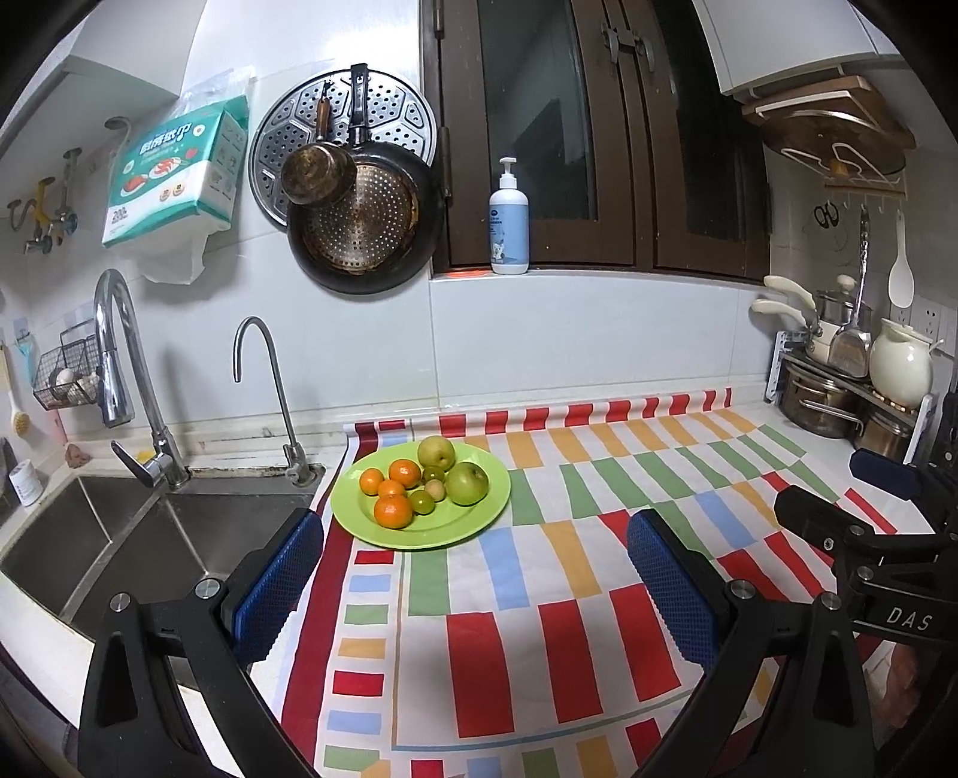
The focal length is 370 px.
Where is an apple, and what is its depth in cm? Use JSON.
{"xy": [467, 482], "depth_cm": 40.3}
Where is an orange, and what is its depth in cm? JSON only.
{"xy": [394, 511], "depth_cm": 37.4}
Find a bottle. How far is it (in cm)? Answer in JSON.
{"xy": [507, 203], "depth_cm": 48.2}
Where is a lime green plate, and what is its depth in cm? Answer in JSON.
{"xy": [454, 522], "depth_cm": 38.6}
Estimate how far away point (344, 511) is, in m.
0.392
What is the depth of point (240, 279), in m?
0.473
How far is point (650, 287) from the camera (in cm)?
54.7
